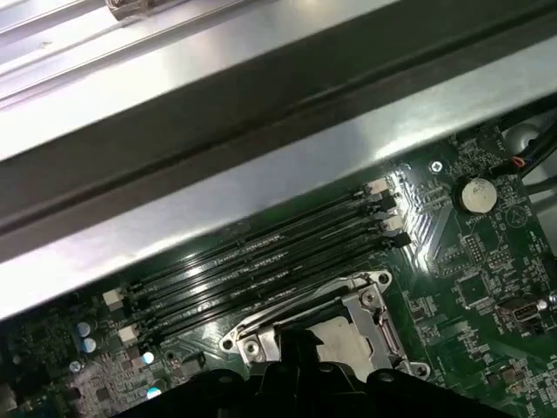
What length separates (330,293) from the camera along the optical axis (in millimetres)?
190

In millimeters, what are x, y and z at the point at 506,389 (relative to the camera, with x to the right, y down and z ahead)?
(130, 100, 193)

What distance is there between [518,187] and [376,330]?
0.115 metres

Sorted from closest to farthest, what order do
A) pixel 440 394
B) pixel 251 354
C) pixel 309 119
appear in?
1. pixel 309 119
2. pixel 440 394
3. pixel 251 354

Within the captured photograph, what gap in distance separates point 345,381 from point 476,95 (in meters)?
0.094

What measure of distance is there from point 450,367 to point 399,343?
0.035m

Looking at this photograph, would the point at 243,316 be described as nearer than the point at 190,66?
Yes

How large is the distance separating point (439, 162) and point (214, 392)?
167mm

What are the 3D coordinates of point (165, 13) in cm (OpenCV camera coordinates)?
(-7.1, -12.8, 21.9)

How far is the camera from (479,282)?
0.637 feet

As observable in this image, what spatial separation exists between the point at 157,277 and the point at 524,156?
8.91 inches

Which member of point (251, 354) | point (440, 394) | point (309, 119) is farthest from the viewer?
point (251, 354)

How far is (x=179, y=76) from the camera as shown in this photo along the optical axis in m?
0.217

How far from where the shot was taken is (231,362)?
0.191 meters

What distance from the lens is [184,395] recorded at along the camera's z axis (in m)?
0.098

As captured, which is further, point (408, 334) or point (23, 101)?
point (23, 101)

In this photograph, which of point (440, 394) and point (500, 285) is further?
point (500, 285)

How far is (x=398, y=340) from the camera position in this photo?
187 millimetres

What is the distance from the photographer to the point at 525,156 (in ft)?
0.674

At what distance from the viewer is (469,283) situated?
19.4 cm

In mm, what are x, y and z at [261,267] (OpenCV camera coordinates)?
(-8, 30, 191)

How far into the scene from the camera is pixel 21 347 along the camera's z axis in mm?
189

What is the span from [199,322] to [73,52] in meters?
0.187
